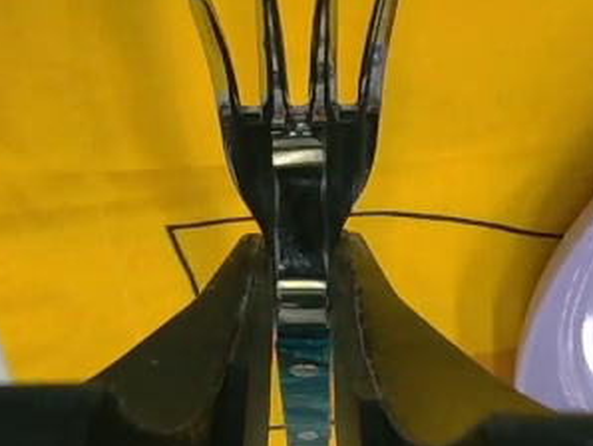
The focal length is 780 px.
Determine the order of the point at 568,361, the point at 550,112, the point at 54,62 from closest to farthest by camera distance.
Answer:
the point at 54,62 → the point at 550,112 → the point at 568,361

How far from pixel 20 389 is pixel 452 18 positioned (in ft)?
0.620

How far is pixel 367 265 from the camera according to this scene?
126 millimetres

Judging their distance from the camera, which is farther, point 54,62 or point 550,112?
point 550,112

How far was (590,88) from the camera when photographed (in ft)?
0.727

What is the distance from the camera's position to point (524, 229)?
0.243 metres

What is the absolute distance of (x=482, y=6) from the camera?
20.5 cm

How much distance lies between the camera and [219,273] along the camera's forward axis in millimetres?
123

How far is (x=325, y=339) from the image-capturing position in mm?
141

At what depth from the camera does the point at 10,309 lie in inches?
9.44

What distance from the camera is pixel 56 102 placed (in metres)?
0.206

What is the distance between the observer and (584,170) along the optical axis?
0.773 feet

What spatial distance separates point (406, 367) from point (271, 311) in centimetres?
4.7

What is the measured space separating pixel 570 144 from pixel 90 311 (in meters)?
0.154

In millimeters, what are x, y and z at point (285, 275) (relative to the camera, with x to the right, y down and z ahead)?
(-2, 9, 135)

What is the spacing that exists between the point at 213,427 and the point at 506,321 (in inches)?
8.32

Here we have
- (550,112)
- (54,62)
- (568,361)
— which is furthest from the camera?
(568,361)

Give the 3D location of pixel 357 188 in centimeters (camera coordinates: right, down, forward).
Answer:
(1.0, -0.6, 13.0)

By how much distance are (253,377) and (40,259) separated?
15.2 centimetres

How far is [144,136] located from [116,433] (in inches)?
7.02

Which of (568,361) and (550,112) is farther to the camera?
(568,361)

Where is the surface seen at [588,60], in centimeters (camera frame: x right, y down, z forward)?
(8.3, -4.6, 21.7)
